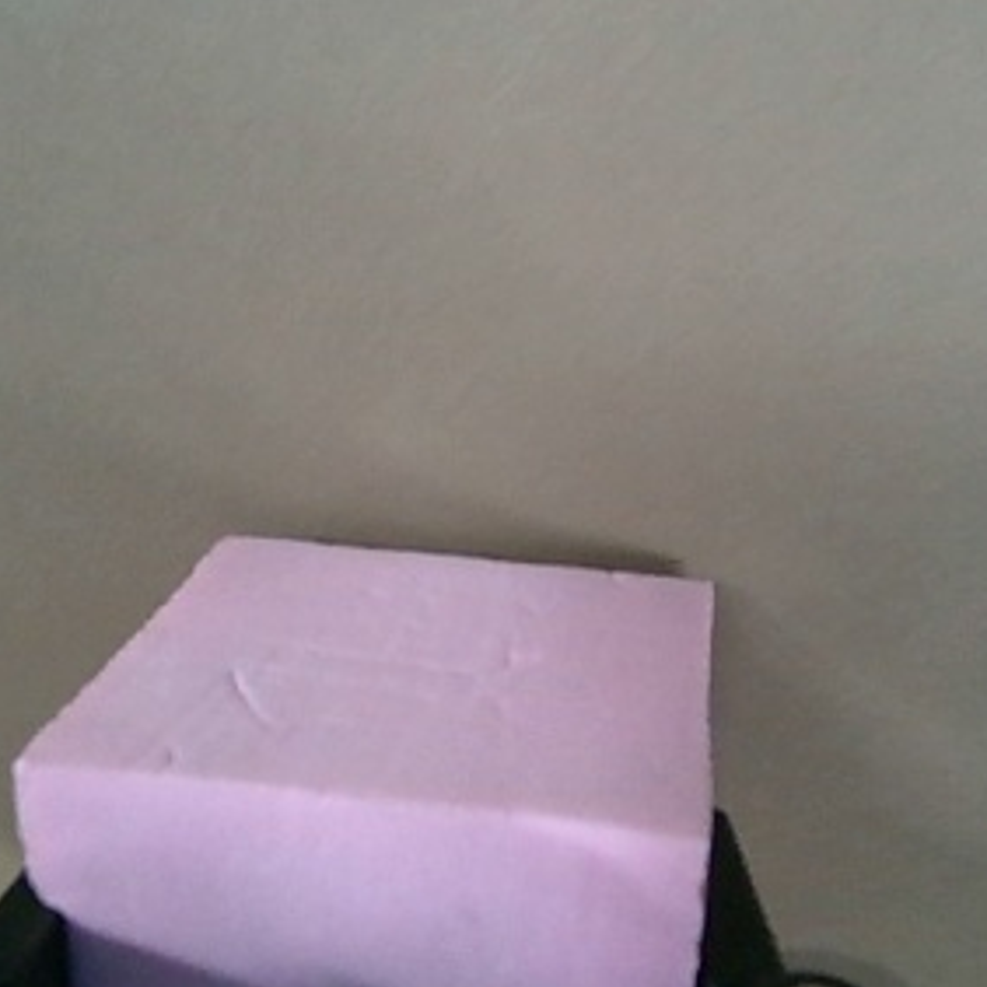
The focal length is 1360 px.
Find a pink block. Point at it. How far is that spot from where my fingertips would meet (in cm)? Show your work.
Where the fingertips would meet: at (398, 909), depth ≈ 16.4 cm
Pink block: at (369, 820), depth ≈ 11.8 cm
Forward = object depth - fingertip depth = 11.8 - 16.4 = -4.6 cm
Right of the fingertips ≈ 0.0 cm
Down from the fingertips ≈ -2.5 cm
Straight-line distance = √(forward² + right² + down²) = √((-4.6)² + 0.0² + (-2.5)²) = 5.2 cm
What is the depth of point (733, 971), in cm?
12.2
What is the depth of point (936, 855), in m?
0.179
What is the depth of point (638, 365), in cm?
16.8
